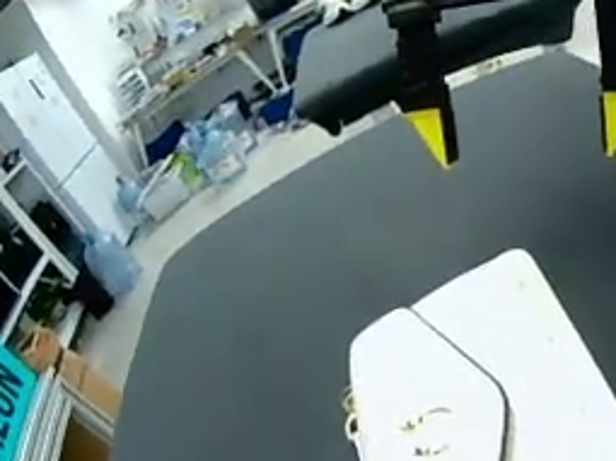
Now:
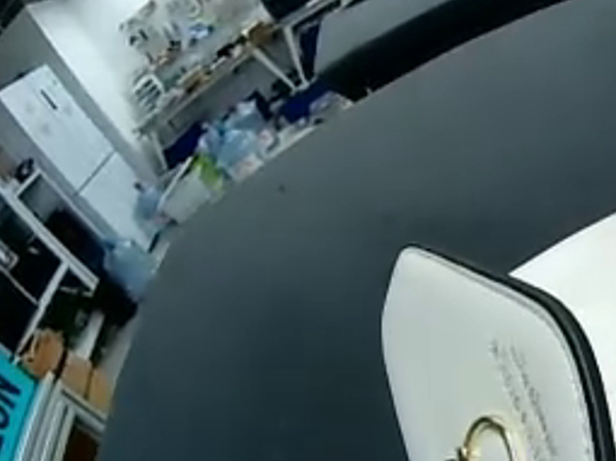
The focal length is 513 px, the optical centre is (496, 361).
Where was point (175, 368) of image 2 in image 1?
[178, 376]
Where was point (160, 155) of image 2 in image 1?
[142, 150]
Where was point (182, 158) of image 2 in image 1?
[163, 154]
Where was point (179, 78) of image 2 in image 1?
[165, 74]
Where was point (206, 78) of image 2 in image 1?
[190, 76]
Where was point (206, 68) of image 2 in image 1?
[191, 66]
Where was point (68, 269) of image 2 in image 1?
[50, 260]
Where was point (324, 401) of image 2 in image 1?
[293, 409]
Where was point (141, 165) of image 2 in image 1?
[122, 159]
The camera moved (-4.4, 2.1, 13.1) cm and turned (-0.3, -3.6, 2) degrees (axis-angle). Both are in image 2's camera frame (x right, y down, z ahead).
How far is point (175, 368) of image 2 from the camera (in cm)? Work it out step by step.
Same point in image 1: (178, 376)
Lens distortion: too large to triangulate
Depth ≈ 37.0 cm
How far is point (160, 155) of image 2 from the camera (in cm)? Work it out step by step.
Same point in image 1: (142, 150)
Lens distortion: too large to triangulate
Depth ≈ 342.4 cm
